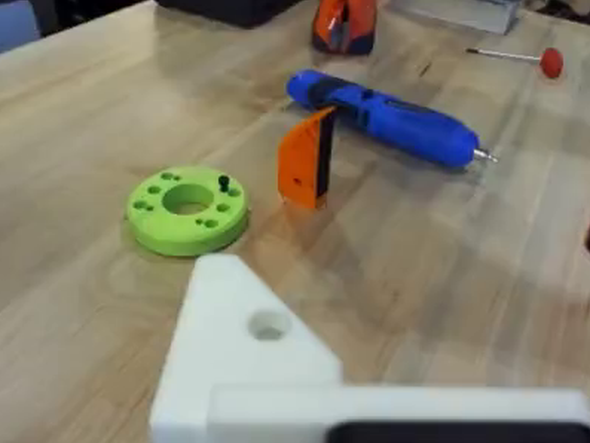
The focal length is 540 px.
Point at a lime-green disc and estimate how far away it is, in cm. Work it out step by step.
Location: (186, 207)
Endpoints: (127, 211), (248, 211)
Size in pixels = 248 - 127 = 121 px
Actual size: about 8.8 cm
Distance from the camera = focal length * actual size / size in pixels = 540 * 8.8 / 121 = 39.3 cm
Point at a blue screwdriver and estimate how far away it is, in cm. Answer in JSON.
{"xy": [427, 133], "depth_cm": 49.2}
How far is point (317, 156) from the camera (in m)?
0.42
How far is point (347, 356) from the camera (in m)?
0.34
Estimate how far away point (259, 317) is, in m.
0.14
